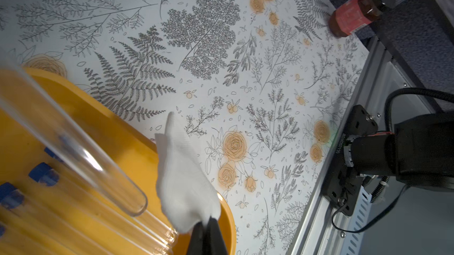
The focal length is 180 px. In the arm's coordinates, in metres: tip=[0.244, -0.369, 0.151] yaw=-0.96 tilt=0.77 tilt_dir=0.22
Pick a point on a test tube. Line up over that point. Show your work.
Test tube: pixel (7, 196)
Going straight down, the gripper lands at: (165, 195)
Error right in the picture ≈ -0.138 m
Error up in the picture ≈ 0.007 m
Picture right, in the arm's axes = (cos(yaw), sin(yaw)) = (cos(-0.96), sin(-0.96)) = (0.574, -0.819)
Picture up, in the arm's axes = (-sin(yaw), cos(yaw)) = (0.819, 0.574)
Move = error right · picture right + error up · picture up = -0.138 · (0.574, -0.819) + 0.007 · (0.819, 0.574) = (-0.073, 0.117) m
Goal = tip + move = (0.244, -0.369) + (-0.073, 0.117) = (0.171, -0.252) m
Distance to move = √((-0.073)² + 0.117²) = 0.138 m
Lined up already (within 0.02 m)? 0.138 ≥ 0.02, so no
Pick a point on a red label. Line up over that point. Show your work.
Red label: pixel (350, 17)
Going straight down, the gripper lands at: (165, 195)
Error right in the picture ≈ 0.325 m
Error up in the picture ≈ 0.291 m
Picture right, in the arm's axes = (cos(yaw), sin(yaw)) = (cos(-0.96), sin(-0.96)) = (0.574, -0.819)
Picture up, in the arm's axes = (-sin(yaw), cos(yaw)) = (0.819, 0.574)
Move = error right · picture right + error up · picture up = 0.325 · (0.574, -0.819) + 0.291 · (0.819, 0.574) = (0.425, -0.099) m
Goal = tip + move = (0.244, -0.369) + (0.425, -0.099) = (0.669, -0.468) m
Distance to move = √(0.425² + (-0.099)²) = 0.436 m
Lined up already (within 0.02 m)? 0.436 ≥ 0.02, so no
